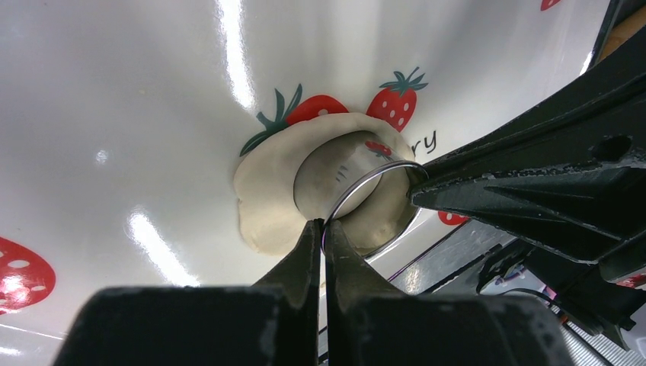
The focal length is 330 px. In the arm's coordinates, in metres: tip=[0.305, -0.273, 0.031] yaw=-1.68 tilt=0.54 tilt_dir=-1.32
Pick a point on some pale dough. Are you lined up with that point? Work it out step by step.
Pale dough: at (272, 220)
Going straight down, the gripper lands at: (311, 208)
Gap right in the image ≈ -0.016 m
Gap up in the image ≈ -0.010 m
Image right, in the arm's axes = (cos(yaw), sin(yaw)) = (cos(-1.68), sin(-1.68)) = (-0.109, -0.994)
Image up, in the arm's axes = (-sin(yaw), cos(yaw)) = (0.994, -0.109)
Move = gap right * image right + gap up * image up = -0.016 * (-0.109, -0.994) + (-0.010) * (0.994, -0.109) = (-0.008, 0.017) m
New position = tip + move = (0.305, -0.273) + (-0.008, 0.017) = (0.297, -0.256) m
Distance to move = sqrt((-0.008)^2 + 0.017^2) = 0.019 m
Lined up (within 0.02 m)? 0.019 < 0.02, so yes
